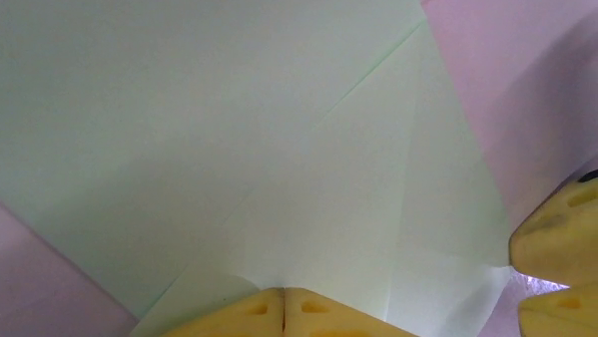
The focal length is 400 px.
Estimate the sideways and vertical offset of the paper at (149, 66) from the gripper's line of sight. Report lengths in mm. A rough figure will do. Digits only. Positive means right and down.
-25, -57
What is the distance between the camera and the paper at (149, 66), in mm? A rough figure will do. Digits only.
71
